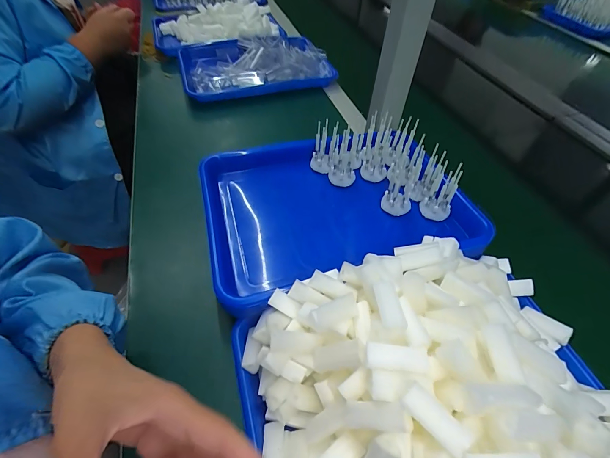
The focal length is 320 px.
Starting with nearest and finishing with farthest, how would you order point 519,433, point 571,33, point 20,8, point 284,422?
point 519,433 → point 284,422 → point 20,8 → point 571,33

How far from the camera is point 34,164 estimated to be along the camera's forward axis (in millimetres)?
796

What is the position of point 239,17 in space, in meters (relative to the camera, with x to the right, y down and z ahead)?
(-0.183, -0.585, 0.882)

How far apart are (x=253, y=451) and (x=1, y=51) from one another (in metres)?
0.867

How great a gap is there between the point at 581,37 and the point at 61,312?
1.720 meters

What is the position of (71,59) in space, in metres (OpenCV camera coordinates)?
(-0.526, -0.380, 0.715)

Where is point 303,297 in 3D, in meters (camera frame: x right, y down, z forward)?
(-0.002, 0.065, 0.300)

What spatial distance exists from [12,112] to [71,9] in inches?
14.23

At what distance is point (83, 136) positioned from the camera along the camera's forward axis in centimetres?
80.3

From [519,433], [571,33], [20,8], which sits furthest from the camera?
[571,33]

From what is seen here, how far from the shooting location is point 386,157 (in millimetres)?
497

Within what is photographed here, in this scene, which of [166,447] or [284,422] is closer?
[166,447]

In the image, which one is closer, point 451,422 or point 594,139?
point 451,422

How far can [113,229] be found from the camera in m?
0.995

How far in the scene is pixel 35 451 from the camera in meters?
0.211

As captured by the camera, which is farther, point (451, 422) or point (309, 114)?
point (309, 114)

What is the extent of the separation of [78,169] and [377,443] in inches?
36.49

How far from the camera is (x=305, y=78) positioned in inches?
28.04

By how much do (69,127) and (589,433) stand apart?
1043 mm

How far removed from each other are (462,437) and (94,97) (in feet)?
3.122

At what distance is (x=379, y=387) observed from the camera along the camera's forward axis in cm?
22.6

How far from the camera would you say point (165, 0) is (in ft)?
3.322

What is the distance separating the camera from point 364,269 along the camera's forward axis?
0.296 metres
